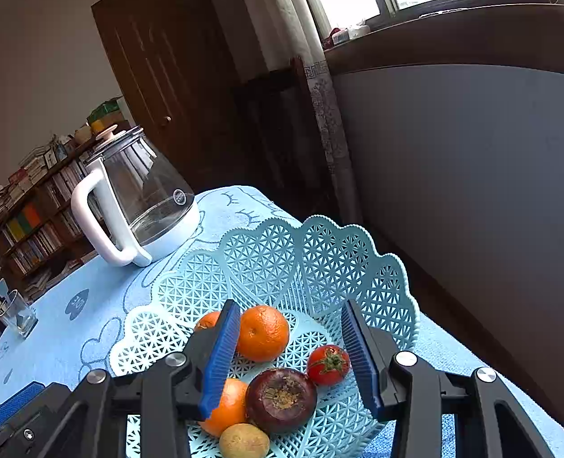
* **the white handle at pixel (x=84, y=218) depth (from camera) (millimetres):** 279
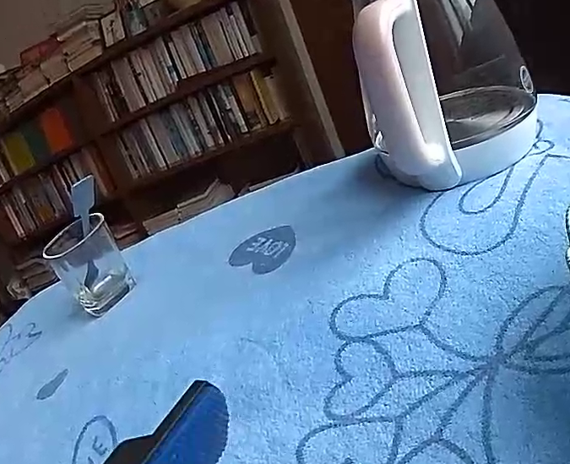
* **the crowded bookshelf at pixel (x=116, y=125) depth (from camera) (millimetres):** 1986
